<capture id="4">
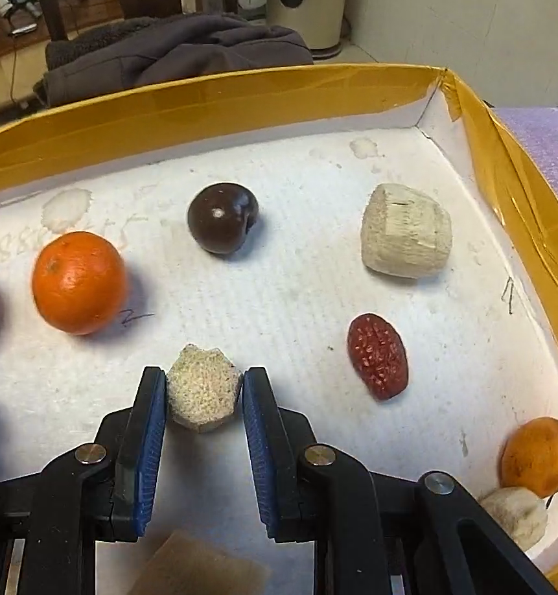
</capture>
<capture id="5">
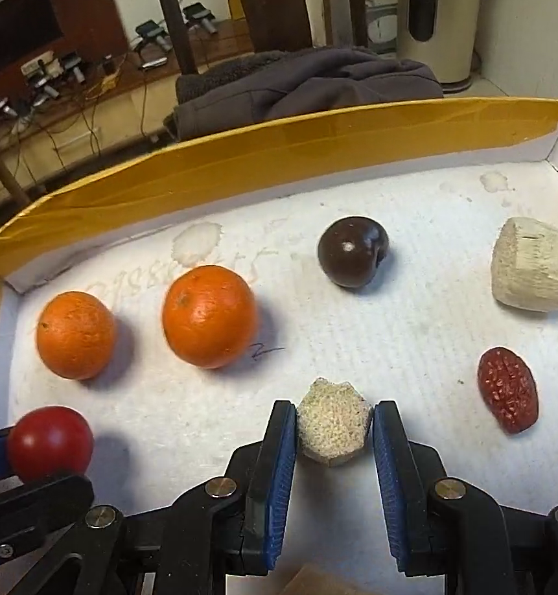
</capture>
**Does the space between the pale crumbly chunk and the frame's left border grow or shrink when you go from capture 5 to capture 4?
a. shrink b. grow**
a.

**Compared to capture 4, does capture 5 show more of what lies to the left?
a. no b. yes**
b.

